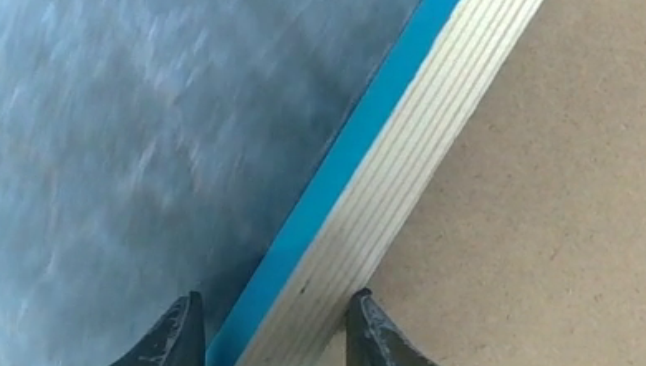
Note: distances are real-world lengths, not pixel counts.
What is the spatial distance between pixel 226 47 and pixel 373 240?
0.164 ft

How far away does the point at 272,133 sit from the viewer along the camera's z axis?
15.3cm

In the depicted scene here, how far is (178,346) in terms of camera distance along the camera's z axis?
0.11m

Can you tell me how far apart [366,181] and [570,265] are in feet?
0.21

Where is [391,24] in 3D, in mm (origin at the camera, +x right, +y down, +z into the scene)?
(15, -34, 158)

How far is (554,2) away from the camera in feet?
0.53

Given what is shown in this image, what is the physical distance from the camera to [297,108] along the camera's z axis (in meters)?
0.15

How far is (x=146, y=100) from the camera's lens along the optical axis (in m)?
0.14

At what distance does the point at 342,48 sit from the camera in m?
0.15

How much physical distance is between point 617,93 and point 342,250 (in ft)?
0.26

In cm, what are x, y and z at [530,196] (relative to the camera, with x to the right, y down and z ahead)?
(4.9, 0.3, 17.2)

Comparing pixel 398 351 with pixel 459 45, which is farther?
pixel 459 45

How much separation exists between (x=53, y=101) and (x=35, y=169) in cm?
1.4

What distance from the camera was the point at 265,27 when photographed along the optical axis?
0.15 meters

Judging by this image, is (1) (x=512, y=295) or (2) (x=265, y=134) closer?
(2) (x=265, y=134)

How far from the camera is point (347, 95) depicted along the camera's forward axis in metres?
0.16

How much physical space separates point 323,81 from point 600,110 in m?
0.07

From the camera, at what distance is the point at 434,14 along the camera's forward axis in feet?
0.48

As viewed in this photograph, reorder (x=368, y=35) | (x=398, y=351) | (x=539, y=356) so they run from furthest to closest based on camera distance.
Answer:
(x=539, y=356)
(x=368, y=35)
(x=398, y=351)

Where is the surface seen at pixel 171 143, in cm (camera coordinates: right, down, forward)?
(-3.1, -0.8, 14.8)

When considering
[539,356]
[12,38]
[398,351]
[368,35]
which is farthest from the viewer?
[539,356]

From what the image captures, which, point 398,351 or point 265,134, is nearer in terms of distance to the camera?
point 398,351

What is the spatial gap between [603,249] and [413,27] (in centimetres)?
7.6
